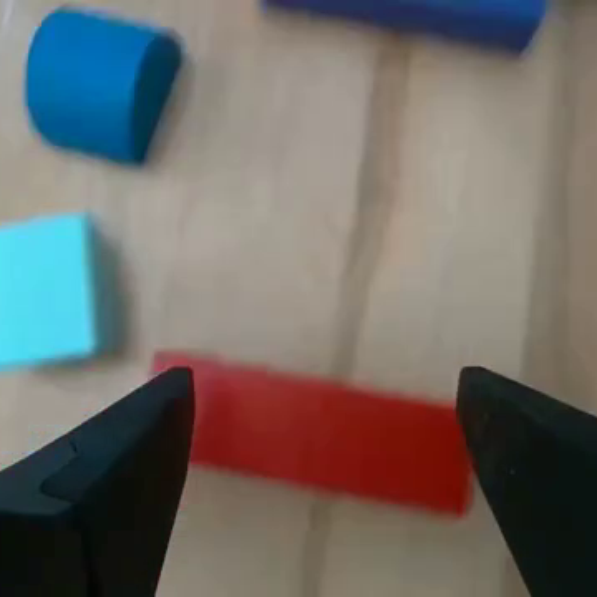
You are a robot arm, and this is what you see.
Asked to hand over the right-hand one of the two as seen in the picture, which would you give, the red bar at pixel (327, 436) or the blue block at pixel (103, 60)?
The red bar
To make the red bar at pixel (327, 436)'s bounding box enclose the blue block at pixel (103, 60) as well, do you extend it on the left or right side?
Left
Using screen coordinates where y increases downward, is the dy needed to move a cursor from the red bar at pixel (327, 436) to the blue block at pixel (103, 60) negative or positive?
Negative
